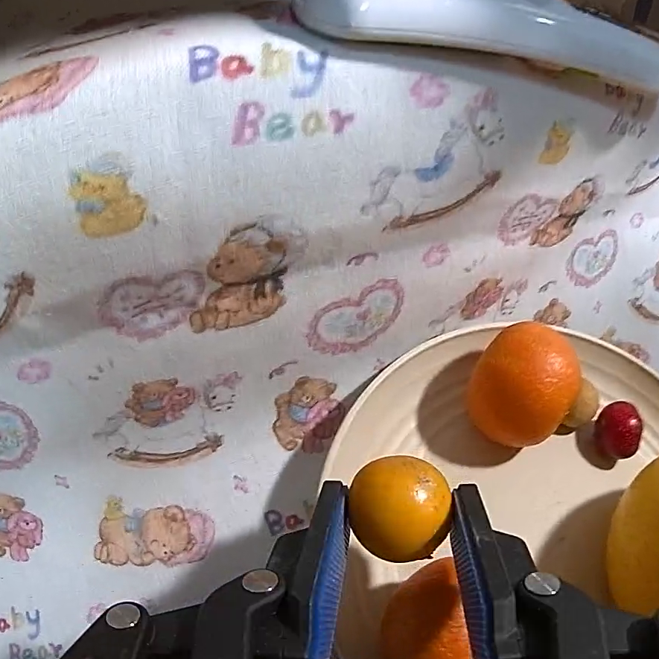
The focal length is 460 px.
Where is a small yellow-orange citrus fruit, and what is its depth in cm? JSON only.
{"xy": [399, 508], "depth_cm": 10.5}
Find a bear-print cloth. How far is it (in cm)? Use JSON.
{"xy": [100, 328], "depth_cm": 9.9}
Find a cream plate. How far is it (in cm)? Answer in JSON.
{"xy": [390, 395], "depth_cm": 17.6}
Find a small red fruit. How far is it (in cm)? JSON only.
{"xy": [617, 430], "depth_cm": 18.5}
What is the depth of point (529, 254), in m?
0.181
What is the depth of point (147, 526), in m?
0.146
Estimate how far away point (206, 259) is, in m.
0.103
